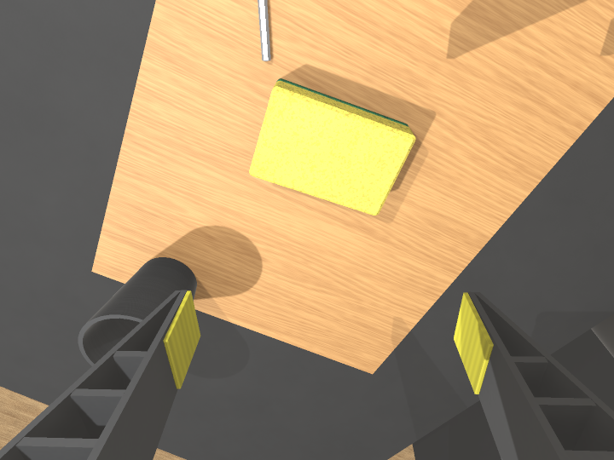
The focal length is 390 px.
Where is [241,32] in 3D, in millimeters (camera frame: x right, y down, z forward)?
(-38, -114, 228)

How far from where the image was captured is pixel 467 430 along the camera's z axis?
0.653 m

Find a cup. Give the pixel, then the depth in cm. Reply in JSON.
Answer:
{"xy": [133, 305], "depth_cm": 25.3}

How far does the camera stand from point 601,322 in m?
0.340

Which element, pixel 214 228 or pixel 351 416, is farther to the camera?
pixel 351 416

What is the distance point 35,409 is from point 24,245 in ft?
7.027

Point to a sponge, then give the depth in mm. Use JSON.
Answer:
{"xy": [330, 147], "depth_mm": 234}

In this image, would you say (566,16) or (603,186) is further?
(603,186)

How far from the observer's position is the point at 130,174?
0.910 ft

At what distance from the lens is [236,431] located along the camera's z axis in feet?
1.418

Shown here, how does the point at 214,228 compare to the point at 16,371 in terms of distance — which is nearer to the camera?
the point at 214,228

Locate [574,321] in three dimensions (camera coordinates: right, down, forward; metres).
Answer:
(0.224, 0.077, 0.331)

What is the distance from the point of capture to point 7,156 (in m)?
0.275

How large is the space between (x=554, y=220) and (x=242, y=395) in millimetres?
321

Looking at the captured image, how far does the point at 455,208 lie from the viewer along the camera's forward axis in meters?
0.281

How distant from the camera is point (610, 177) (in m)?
0.265

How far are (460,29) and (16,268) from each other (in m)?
0.372

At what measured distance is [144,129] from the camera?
0.854 feet

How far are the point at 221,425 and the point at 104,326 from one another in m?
0.212
